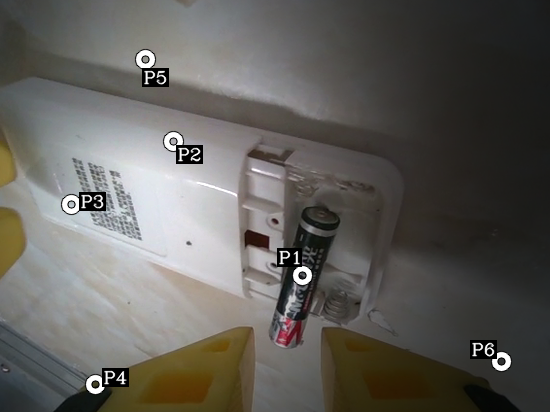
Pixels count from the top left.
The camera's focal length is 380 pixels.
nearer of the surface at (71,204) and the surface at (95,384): The surface at (95,384)
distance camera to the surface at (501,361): 11 centimeters
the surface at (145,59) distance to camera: 11 centimeters
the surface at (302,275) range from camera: 10 centimeters
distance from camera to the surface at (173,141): 10 centimeters
